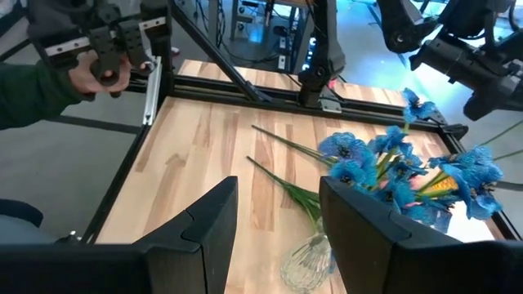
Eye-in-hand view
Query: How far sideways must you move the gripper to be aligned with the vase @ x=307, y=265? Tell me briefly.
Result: Close to 5.2 centimetres right.
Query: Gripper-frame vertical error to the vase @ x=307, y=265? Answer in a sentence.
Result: Move 21.4 centimetres down.
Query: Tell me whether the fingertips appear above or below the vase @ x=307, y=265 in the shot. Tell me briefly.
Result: The fingertips appear above the vase @ x=307, y=265 in the shot.
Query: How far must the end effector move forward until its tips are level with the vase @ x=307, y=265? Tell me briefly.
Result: Looks like 17.4 centimetres.
